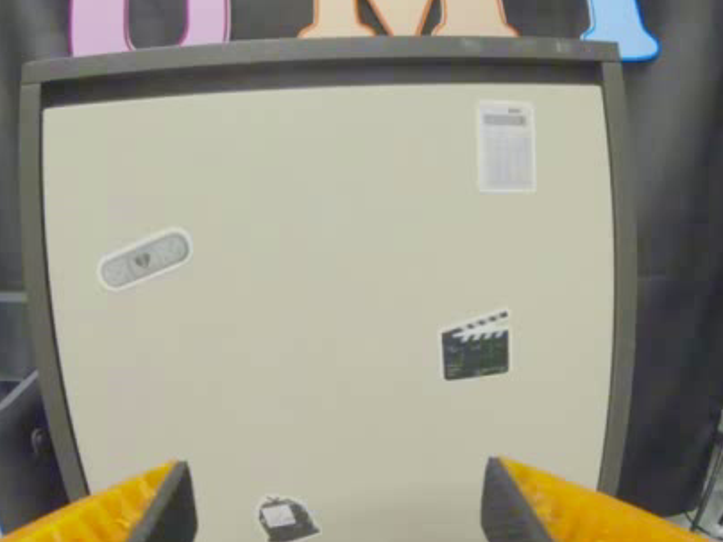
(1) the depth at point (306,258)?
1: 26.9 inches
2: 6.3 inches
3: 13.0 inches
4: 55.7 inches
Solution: 3: 13.0 inches
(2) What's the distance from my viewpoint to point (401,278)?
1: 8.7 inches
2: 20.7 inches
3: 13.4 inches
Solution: 3: 13.4 inches
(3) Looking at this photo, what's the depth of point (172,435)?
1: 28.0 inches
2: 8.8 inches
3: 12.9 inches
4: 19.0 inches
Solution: 3: 12.9 inches
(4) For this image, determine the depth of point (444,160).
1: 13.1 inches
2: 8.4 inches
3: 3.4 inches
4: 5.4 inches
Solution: 1: 13.1 inches
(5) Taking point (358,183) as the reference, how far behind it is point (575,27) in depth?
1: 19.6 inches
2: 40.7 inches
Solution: 1: 19.6 inches
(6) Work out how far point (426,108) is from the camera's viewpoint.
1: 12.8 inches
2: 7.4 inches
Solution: 1: 12.8 inches
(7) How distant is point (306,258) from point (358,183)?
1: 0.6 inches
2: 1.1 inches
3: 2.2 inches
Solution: 3: 2.2 inches
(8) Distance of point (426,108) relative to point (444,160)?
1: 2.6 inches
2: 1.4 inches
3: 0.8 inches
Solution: 2: 1.4 inches
